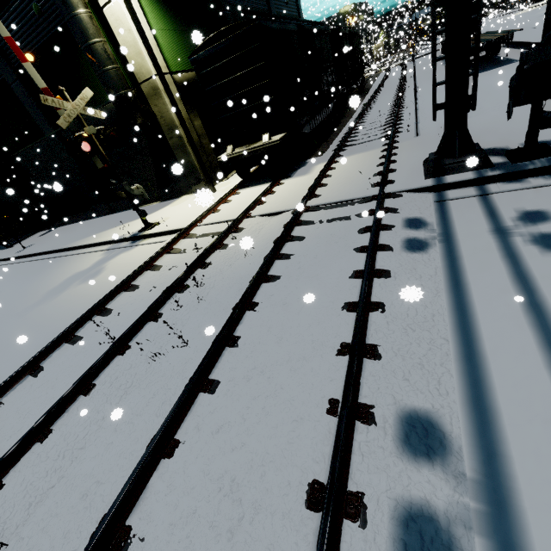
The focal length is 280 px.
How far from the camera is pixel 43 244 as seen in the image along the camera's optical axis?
54.6 ft

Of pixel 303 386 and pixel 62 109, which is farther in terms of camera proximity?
pixel 62 109

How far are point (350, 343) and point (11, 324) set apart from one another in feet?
34.7

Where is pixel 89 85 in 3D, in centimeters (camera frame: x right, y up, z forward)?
(-867, 883, 1282)

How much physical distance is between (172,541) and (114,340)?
160 inches

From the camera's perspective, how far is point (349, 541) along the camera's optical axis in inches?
84.2

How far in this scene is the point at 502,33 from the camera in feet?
59.7

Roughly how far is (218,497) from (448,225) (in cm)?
568

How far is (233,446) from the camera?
10.0 feet

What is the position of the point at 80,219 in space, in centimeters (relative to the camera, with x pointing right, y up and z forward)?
(-1384, 394, 1955)

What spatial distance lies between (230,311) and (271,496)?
9.76 ft

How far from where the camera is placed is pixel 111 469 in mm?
3297

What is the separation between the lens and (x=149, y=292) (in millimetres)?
6957

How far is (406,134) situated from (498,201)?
20.6ft

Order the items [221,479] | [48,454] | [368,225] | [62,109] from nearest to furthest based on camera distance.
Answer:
[221,479] < [48,454] < [368,225] < [62,109]

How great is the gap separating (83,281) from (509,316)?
11.6 m

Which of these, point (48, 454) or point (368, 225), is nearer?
point (48, 454)

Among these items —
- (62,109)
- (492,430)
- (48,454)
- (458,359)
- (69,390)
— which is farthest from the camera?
(62,109)

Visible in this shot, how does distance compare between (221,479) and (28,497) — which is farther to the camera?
(28,497)

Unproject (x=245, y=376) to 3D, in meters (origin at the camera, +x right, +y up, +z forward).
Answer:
(-0.41, -1.39, 3.78)

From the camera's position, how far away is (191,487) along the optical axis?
2859 mm

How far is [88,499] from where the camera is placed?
310 cm

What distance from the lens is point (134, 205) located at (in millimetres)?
11039
